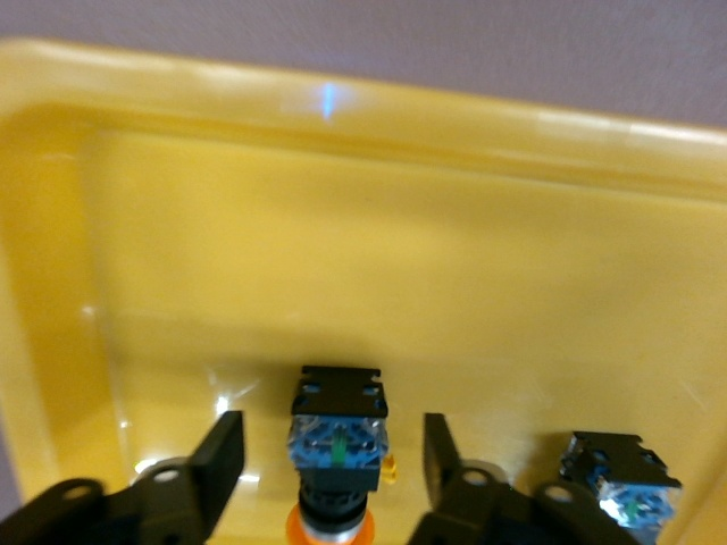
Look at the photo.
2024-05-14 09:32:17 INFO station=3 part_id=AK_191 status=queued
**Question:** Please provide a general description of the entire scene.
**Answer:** A yellow tray rests on a greyish surface, and two black gripper fingers extend into view from the bottom. Between the fingers is a component with a black and translucent blue body and an orange end, and a similar black and blue component lies towards the right.

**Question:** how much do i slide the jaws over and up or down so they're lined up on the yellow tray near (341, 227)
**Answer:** Right by 0.2cm, up by 7.7cm

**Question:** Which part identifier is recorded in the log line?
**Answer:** AK_191

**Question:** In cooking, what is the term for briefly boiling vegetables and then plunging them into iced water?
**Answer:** Blanching

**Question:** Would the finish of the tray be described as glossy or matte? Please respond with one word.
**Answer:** Glossy

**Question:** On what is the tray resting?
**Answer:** A greyish surface

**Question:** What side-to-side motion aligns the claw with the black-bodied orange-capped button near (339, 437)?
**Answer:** Right by 0.1cm

